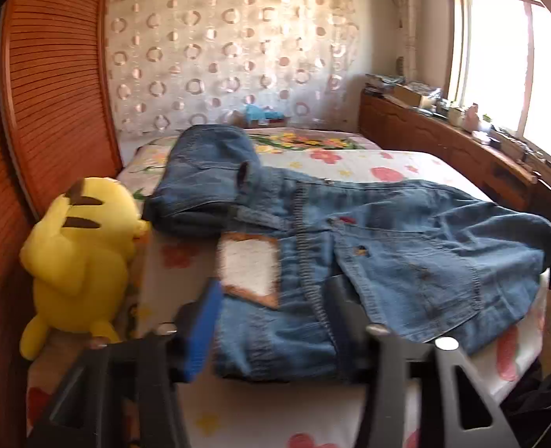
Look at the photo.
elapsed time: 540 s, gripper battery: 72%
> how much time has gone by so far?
540 s
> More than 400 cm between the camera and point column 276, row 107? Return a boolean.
False
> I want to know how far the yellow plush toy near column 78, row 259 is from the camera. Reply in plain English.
32.4 cm or so.
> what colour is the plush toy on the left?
yellow with brown stripes
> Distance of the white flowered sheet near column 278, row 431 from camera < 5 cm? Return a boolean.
False
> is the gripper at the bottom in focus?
no, it's blurry while the things on the bed are clearer.
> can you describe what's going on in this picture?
denim clothing is spread out on a bed with a white flowered sheet, and a plush toy sits at the left side. there's a wooden wardrobe on the left, a patterned curtain at the back, and a long wooden cabinet with odds and ends by a bright window. blurry dark gripper fingers show at the bottom.
